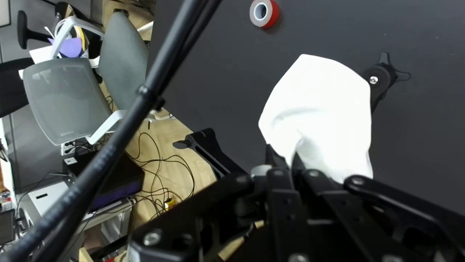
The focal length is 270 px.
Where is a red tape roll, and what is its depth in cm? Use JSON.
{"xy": [263, 12], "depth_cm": 52.6}
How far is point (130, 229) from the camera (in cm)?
274.9
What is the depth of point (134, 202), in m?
2.531
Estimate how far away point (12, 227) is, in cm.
243.1
